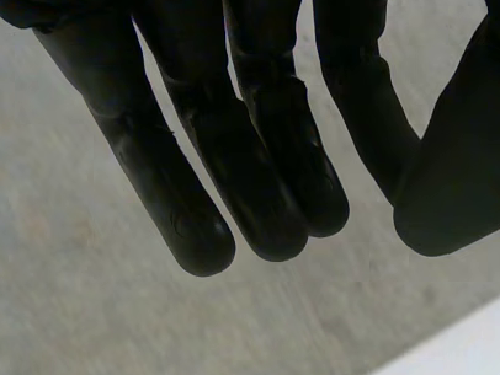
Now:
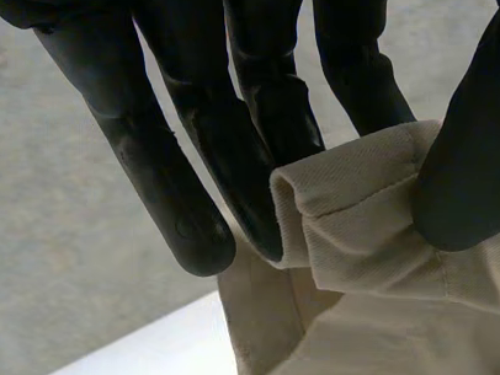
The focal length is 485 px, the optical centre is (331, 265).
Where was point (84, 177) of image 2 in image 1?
[153, 329]
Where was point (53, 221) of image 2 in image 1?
[124, 373]
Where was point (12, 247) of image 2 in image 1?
out of view
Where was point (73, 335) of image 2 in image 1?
out of view
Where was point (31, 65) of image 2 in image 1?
[111, 234]
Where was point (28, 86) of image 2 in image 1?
[108, 252]
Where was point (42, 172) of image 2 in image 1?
[116, 328]
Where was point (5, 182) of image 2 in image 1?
[84, 339]
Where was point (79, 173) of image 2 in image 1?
[149, 326]
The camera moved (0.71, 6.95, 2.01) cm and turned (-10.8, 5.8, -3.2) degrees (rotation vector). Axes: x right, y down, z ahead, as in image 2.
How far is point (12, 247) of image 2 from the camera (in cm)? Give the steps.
Same point in image 1: out of view, so can't triangulate
Estimated depth ≈ 66.3 cm
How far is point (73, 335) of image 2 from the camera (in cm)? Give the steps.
Same point in image 1: out of view, so can't triangulate
Estimated depth ≈ 71.8 cm
